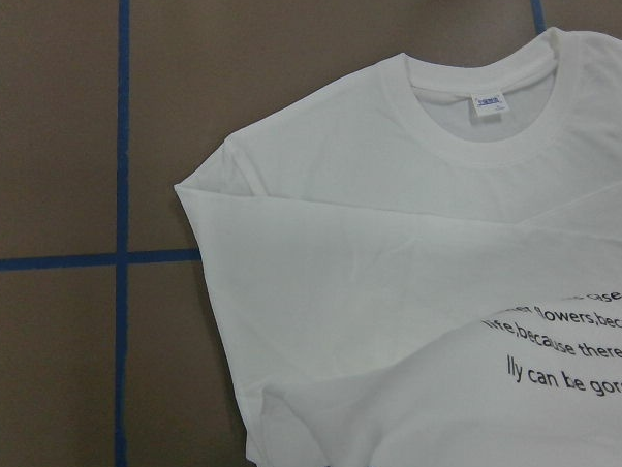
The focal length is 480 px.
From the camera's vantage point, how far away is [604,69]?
1.519ft

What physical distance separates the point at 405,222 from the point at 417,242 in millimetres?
20

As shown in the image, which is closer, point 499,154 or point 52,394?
point 52,394

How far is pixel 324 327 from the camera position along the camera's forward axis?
1.331ft

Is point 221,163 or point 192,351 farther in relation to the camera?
point 221,163

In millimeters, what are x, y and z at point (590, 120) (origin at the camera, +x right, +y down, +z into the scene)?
(265, -107, 452)

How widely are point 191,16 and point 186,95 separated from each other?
0.08 meters

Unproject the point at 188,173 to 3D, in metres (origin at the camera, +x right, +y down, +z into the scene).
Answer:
(-0.109, -0.054, 0.431)

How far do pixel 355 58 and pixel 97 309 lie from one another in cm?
32.4

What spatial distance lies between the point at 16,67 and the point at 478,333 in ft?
1.50

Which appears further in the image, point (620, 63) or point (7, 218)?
point (620, 63)

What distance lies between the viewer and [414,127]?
0.44m

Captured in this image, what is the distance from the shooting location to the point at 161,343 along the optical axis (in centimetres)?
40.3

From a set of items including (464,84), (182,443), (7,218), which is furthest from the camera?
(464,84)

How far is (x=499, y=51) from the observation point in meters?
0.46

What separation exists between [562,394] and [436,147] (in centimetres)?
25.1

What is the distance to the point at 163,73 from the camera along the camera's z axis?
1.466 ft

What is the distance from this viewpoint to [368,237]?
1.384ft

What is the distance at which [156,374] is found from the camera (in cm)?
39.8

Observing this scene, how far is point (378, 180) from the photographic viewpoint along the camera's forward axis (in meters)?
0.43

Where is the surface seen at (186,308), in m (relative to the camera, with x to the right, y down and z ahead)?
(-0.106, 0.064, 0.409)

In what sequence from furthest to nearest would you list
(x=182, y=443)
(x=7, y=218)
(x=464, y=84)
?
(x=464, y=84) > (x=7, y=218) > (x=182, y=443)

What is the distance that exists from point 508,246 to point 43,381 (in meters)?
0.41
